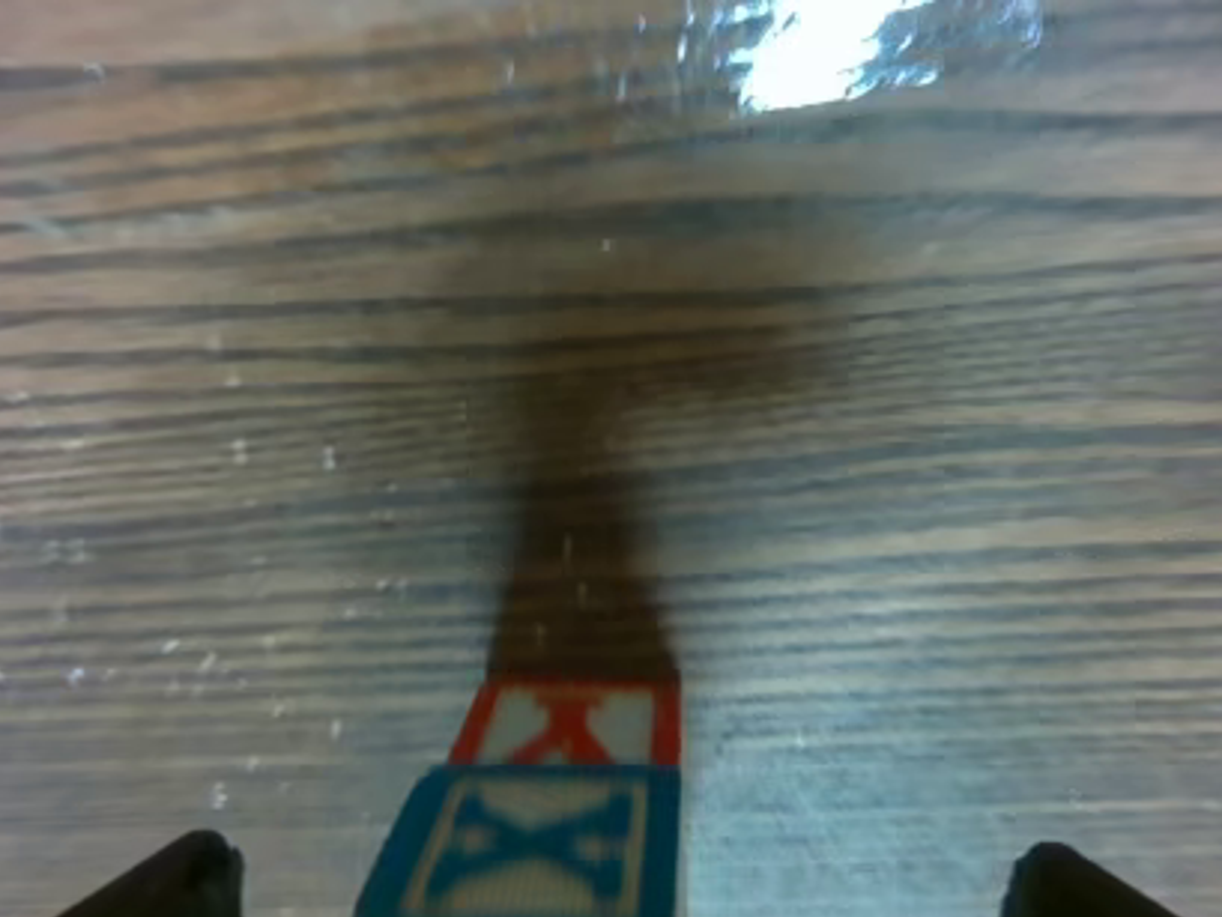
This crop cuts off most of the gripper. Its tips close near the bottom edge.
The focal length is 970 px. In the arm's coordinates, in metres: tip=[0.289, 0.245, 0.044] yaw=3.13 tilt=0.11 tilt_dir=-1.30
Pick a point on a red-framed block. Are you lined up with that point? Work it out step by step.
Red-framed block: pixel (548, 721)
Where the gripper would land: (646, 889)
Error right in the picture ≈ -0.016 m
Error up in the picture ≈ -0.003 m
Picture right, in the arm's axes = (cos(yaw), sin(yaw)) = (cos(3.13), sin(3.13)) = (-1.000, 0.012)
Picture up, in the arm's axes = (-sin(yaw), cos(yaw)) = (-0.012, -1.000)
Move = error right · picture right + error up · picture up = -0.016 · (-1.000, 0.012) + (-0.003) · (-0.012, -1.000) = (0.016, 0.003) m
Target = tip + move = (0.289, 0.245) + (0.016, 0.003) = (0.305, 0.248) m
Distance to move = √(0.016² + 0.003²) = 0.016 m
Lined up (within 0.02 m)? 0.016 < 0.02, so yes
